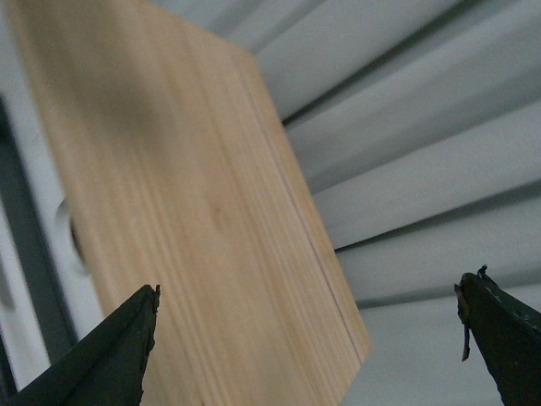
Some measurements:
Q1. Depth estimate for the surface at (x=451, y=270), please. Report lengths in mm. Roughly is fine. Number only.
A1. 371

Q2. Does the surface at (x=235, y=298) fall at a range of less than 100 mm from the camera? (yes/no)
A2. no

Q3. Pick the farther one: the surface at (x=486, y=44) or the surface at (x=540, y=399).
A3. surface at (x=486, y=44)

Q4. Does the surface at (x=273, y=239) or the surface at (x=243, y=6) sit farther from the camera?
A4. surface at (x=243, y=6)

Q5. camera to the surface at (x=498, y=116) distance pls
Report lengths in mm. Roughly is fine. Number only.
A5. 330

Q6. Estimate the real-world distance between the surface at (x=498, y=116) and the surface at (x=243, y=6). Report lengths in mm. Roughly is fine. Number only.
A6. 315

